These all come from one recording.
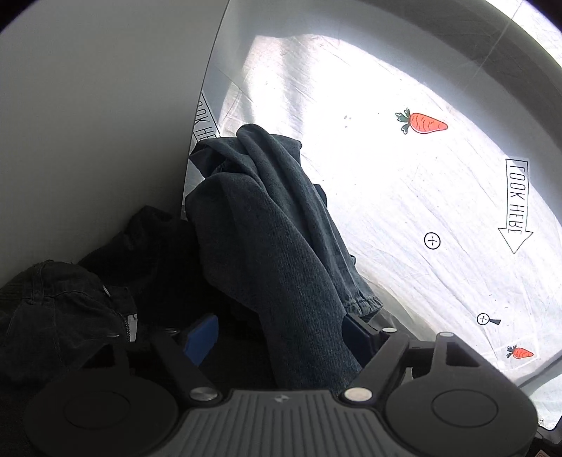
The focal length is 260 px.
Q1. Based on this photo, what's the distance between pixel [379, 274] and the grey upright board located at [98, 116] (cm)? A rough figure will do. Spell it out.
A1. forty-five centimetres

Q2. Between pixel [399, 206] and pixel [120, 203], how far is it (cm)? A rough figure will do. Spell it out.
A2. thirty-seven centimetres

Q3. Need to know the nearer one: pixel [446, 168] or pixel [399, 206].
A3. pixel [446, 168]

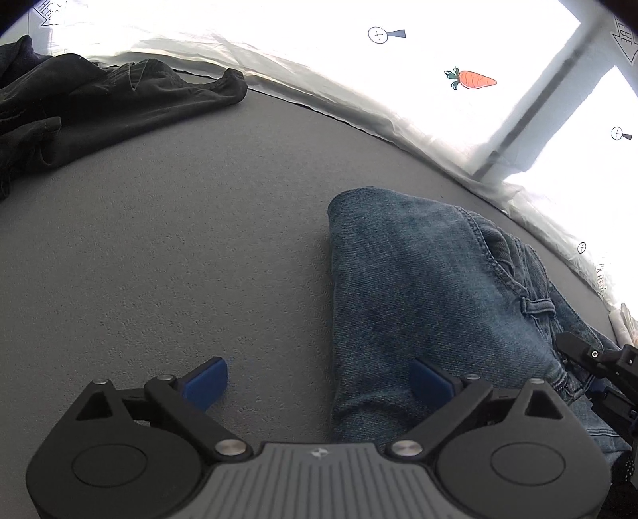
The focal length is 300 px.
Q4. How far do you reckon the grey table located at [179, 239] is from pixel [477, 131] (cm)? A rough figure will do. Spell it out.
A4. forty-two centimetres

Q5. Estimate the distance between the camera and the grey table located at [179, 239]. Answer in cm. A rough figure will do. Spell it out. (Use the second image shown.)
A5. nineteen centimetres

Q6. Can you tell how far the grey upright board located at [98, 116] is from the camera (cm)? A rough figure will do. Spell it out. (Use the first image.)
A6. sixteen centimetres

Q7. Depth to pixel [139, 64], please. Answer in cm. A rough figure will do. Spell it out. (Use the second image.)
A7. twenty-one centimetres

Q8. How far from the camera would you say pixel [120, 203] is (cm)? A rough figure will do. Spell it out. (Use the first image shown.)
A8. twenty-four centimetres

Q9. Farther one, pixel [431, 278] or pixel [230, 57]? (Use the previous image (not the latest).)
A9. pixel [431, 278]

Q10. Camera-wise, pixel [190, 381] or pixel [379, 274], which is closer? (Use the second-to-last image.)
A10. pixel [190, 381]

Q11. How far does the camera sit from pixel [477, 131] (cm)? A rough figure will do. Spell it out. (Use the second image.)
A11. thirty-five centimetres

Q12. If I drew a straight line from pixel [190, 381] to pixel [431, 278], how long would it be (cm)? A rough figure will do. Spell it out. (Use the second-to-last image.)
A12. forty-two centimetres

